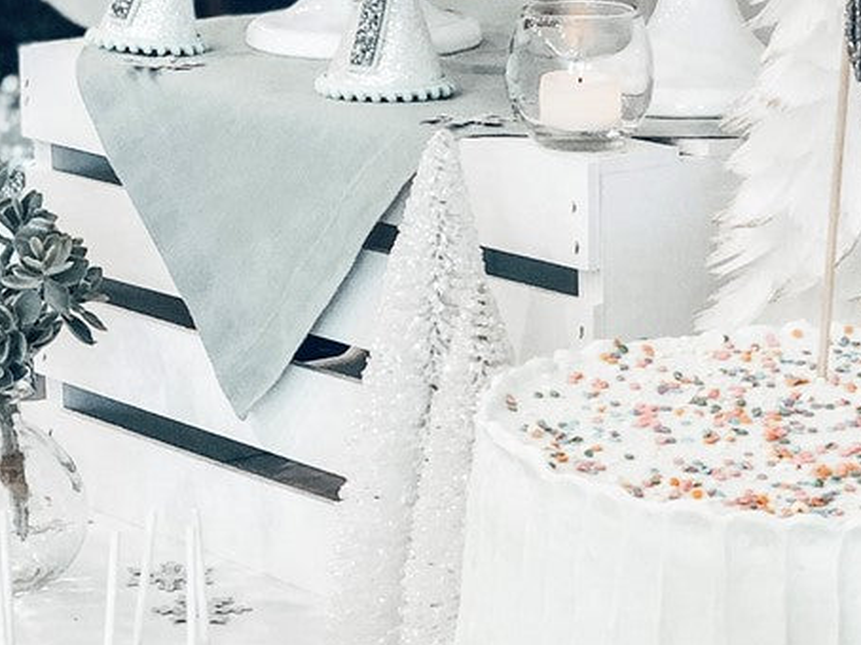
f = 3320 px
Query: What's the z-distance of the white wooden crate at 306,422 from the camera?
A: 0.9 m
B: 1.7 m
Result: B
Query: The gray fabric napkin at 270,175 is how far from point 812,12?
A: 1.4 m
B: 0.7 m
C: 0.3 m
Result: C
Query: depth from camera for the gray fabric napkin
A: 3.5 m
B: 1.7 m
C: 0.9 m
D: 7.0 m
Result: B
Query: Give me the depth of point 725,221.
A: 0.8 m
B: 1.6 m
Result: B
Query: Point 787,92 is how far from the camera?
A: 2.8 m
B: 0.5 m
C: 1.5 m
D: 0.9 m
Result: C
Query: If you measured straight from point 787,92 to the white wooden crate at 306,422 with a ruler, what would you get?
A: 0.3 m
B: 0.7 m
C: 0.5 m
Result: A
